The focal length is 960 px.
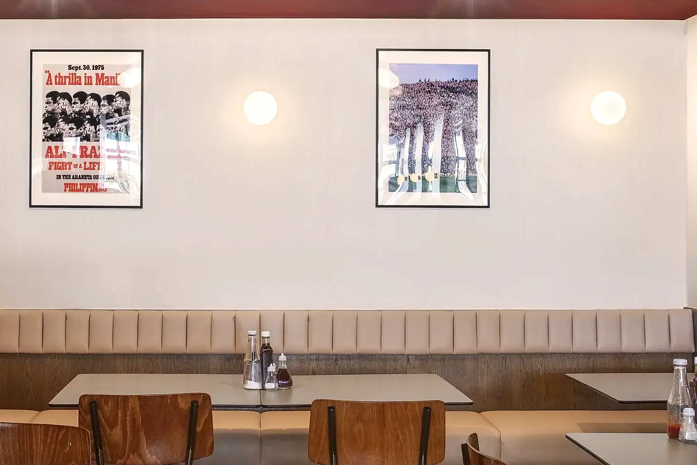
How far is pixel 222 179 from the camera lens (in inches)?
208

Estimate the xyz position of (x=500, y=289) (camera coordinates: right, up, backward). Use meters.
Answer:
(0.84, -0.32, -5.42)

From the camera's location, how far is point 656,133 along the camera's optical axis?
18.1 ft

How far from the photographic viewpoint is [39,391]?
505 cm

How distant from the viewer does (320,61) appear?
17.5 ft

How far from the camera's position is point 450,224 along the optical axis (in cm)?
539

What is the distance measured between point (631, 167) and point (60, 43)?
3232mm

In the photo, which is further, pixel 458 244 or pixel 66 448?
pixel 458 244

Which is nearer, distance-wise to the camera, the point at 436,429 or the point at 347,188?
the point at 436,429

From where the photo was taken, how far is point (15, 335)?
5.03 m

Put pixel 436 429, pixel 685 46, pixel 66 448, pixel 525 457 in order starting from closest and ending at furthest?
pixel 66 448, pixel 436 429, pixel 525 457, pixel 685 46

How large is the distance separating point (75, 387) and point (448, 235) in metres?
2.26

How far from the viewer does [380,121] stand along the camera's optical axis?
5337mm

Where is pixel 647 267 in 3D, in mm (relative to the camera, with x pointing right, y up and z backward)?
(1649, -196, -5493)

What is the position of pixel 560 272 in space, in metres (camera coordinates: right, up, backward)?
(1.17, -0.23, -5.44)

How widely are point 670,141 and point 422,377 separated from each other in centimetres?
212

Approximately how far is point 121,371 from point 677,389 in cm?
291

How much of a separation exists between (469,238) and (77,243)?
2.17 m

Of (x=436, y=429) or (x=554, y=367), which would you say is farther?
(x=554, y=367)

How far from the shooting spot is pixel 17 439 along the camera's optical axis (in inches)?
107

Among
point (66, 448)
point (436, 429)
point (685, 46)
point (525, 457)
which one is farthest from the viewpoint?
point (685, 46)

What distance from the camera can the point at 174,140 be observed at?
5246 millimetres

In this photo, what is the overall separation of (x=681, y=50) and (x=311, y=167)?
84.5 inches
